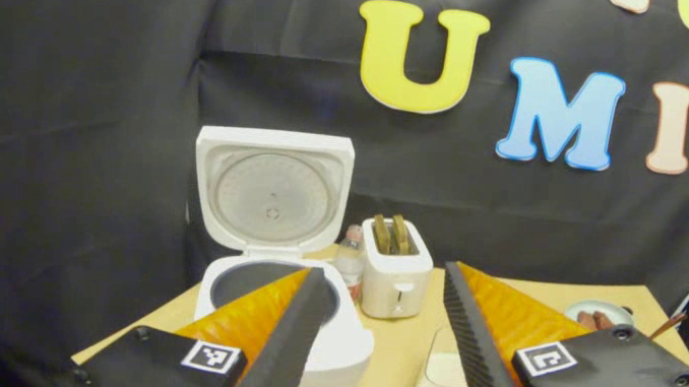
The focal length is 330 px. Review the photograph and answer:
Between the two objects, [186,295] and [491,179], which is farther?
[491,179]

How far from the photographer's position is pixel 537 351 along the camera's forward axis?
72 millimetres

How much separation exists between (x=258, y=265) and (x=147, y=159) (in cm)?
61.4

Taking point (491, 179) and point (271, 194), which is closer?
point (271, 194)

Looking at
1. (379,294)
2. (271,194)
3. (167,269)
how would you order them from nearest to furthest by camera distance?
(271,194), (379,294), (167,269)

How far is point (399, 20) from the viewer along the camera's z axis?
0.770m

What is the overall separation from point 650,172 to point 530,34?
0.637 m

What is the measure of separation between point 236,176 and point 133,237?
668mm

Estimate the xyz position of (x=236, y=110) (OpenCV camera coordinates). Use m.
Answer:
(-0.369, -0.298, 1.007)

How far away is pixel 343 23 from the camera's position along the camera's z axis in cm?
82.9

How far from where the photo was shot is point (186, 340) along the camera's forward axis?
0.088 metres

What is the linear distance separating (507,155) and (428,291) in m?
0.479

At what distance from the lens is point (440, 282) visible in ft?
2.763

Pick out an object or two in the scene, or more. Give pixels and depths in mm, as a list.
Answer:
- cooker (335, 350): 375 mm

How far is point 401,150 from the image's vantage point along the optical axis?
0.908m

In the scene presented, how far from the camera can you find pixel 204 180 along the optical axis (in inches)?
20.60

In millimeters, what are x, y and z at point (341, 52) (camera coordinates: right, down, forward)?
(-16, -461, 856)

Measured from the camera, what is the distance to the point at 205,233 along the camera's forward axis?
116.8cm
